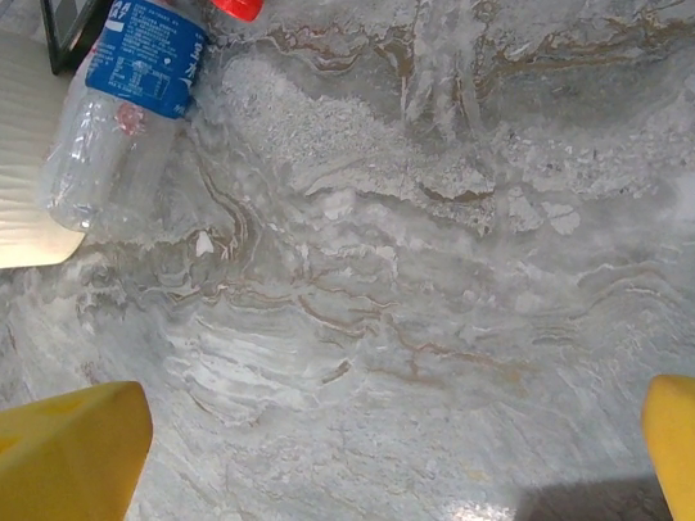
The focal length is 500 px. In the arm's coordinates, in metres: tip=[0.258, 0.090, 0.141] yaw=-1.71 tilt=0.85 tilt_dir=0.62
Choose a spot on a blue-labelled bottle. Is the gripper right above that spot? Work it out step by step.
Blue-labelled bottle: at (129, 98)
Going straight down, the gripper lands at: (600, 336)
Error right in the image: about -0.276 m
Error up in the image: about 0.149 m
Image right, in the arm's axes = (cos(yaw), sin(yaw)) = (cos(-1.71), sin(-1.71)) = (-0.139, -0.990)
Image up, in the arm's axes = (-sin(yaw), cos(yaw)) = (0.990, -0.139)
Move = error right * image right + error up * image up = -0.276 * (-0.139, -0.990) + 0.149 * (0.990, -0.139) = (0.186, 0.253) m
Target = tip + move = (0.258, 0.090) + (0.186, 0.253) = (0.444, 0.343) m
Distance to move = sqrt(0.186^2 + 0.253^2) = 0.314 m
Lined up (within 0.02 m)? 0.314 >= 0.02, so no
